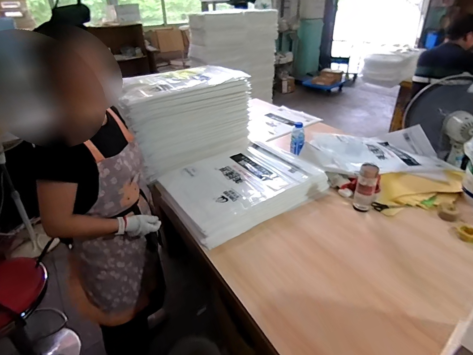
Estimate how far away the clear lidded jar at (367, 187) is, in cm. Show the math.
Edges: (371, 163), (360, 211)
Physical size ≈ 18.9 cm
Size in pixels = sqrt((371 - 360)^2 + (211 - 163)^2) = 49 px
Focal length ≈ 280 px
Distance from the camera = focal length * physical size / size in pixels = 280 * 18.9 / 49 = 108.0 cm
